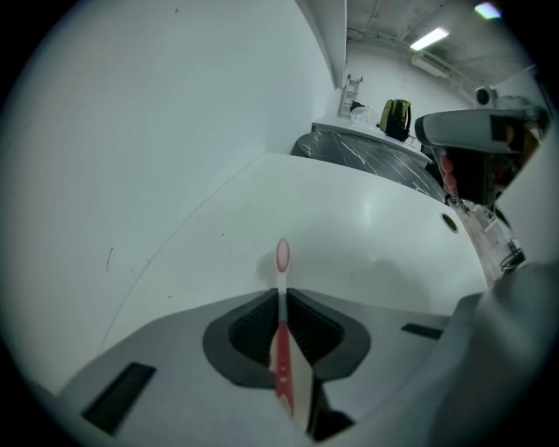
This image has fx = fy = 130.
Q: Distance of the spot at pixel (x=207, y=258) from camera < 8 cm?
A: No
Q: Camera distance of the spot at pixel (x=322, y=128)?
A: 83.1 cm
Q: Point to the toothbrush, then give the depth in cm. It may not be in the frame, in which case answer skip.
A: (x=281, y=308), 9.7 cm
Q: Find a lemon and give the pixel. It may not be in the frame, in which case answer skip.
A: skip
